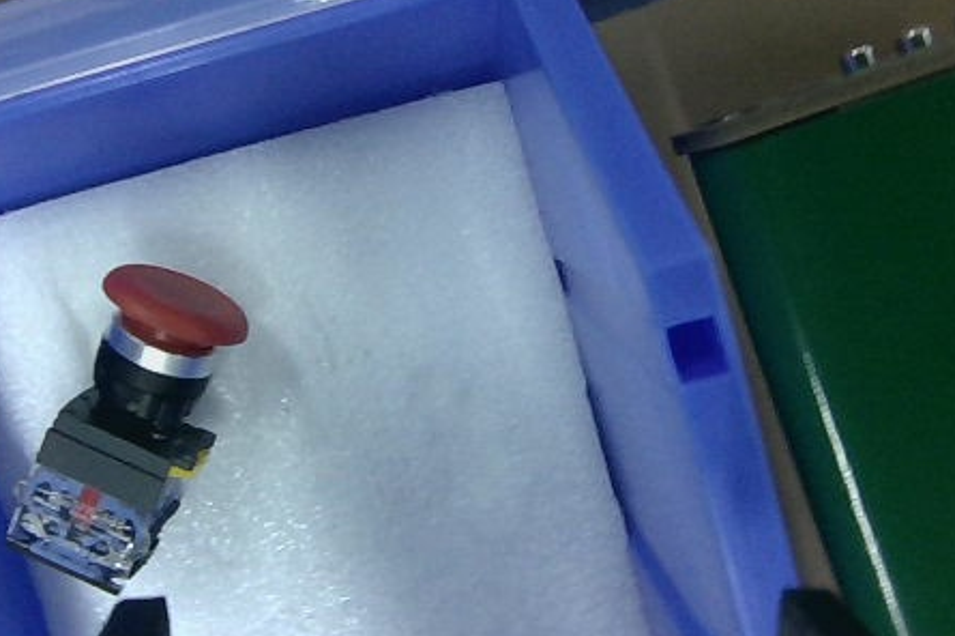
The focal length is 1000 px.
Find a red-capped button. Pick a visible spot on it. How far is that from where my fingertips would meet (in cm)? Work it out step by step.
Where the fingertips would meet: at (467, 621), depth ≈ 16.0 cm
Red-capped button: at (177, 312), depth ≈ 24.0 cm
Ahead = object depth − fingertip depth = 24.0 − 16.0 = 8.0 cm
Right of the fingertips ≈ -6.4 cm
Down from the fingertips ≈ -4.6 cm
Distance = √(ahead² + right² + down²) = √(8.0² + (-6.4)² + (-4.6)²) = 11.2 cm
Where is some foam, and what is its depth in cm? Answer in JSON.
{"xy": [391, 570], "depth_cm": 28.1}
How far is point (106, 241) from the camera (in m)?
0.274
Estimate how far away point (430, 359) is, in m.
0.275
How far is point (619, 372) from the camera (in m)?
0.217
